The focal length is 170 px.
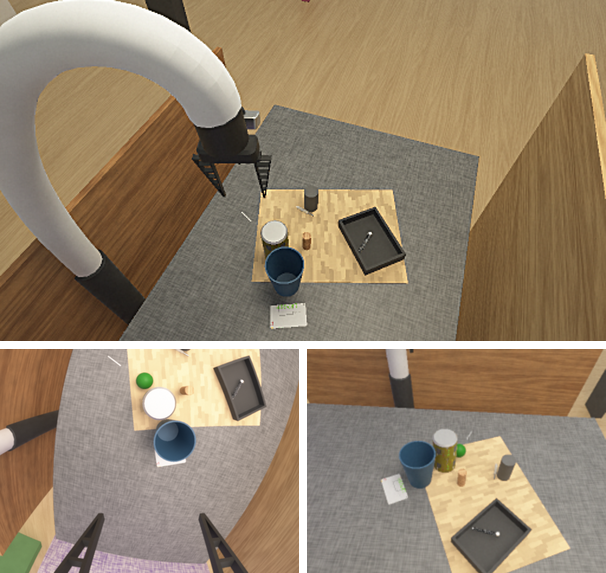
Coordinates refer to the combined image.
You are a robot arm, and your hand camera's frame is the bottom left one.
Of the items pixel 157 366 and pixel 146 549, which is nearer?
pixel 157 366

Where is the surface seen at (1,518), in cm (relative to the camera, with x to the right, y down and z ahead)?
(-54.8, 21.5, 43.2)

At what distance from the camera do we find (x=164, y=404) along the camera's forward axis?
1.018 feet

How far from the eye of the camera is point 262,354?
14.50 inches

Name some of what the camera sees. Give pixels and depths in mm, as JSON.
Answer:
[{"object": "ball", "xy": [144, 381], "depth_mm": 362}, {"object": "cylinder", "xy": [187, 390], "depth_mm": 360}, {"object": "bolt", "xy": [237, 388], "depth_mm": 398}, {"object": "cup", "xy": [173, 440], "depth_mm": 454}, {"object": "plug", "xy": [181, 351], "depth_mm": 366}, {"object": "can", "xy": [159, 403], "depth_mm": 309}]

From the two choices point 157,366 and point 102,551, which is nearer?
point 157,366

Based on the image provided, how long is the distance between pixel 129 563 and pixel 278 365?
0.940 m

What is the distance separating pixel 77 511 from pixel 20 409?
423mm

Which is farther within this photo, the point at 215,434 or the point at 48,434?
the point at 48,434

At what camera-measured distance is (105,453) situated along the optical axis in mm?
473

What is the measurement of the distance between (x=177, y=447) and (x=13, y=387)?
53.2 cm

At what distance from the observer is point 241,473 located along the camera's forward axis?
0.521m

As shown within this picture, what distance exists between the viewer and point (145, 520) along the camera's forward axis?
0.576 meters

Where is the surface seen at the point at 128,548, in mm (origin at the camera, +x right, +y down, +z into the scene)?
(-86, 367, 637)

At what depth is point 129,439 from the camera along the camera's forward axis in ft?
1.516

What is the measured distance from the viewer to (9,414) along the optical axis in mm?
401

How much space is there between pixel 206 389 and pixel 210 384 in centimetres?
2.0

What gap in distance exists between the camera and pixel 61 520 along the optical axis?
56.9 centimetres
